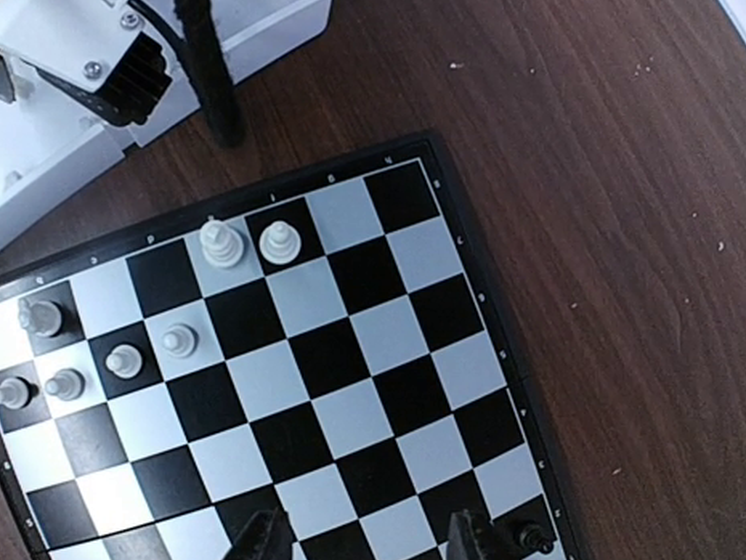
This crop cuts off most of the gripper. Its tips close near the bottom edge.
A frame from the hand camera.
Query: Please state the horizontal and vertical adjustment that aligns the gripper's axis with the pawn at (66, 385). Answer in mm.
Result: 142 left, 64 down
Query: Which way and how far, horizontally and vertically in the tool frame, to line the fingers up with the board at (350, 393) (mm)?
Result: 7 left, 79 down
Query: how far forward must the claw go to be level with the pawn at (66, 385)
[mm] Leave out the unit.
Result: 120
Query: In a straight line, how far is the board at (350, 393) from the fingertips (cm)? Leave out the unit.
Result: 16.4
